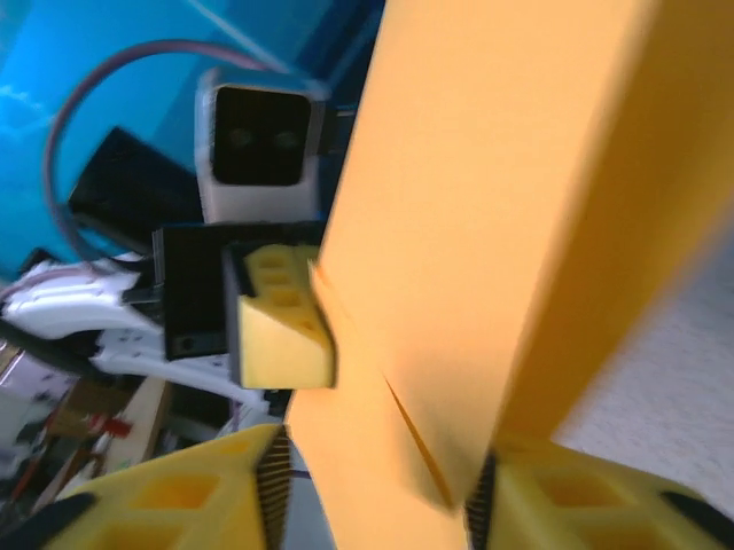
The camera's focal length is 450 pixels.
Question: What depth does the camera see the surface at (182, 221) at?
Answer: The camera is 0.258 m from the surface at (182, 221).

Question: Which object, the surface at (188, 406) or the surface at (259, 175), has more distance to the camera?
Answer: It would be the surface at (188, 406).

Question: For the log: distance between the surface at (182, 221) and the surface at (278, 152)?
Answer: approx 0.098 m

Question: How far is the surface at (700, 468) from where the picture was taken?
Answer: Looks like 0.290 m.

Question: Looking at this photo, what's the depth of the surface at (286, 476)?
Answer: The camera is 0.090 m from the surface at (286, 476).

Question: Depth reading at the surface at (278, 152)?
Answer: 0.192 m from the camera.

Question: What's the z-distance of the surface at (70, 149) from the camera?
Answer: About 0.553 m from the camera.

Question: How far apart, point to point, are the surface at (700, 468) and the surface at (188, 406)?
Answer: It comes to 1.675 m.

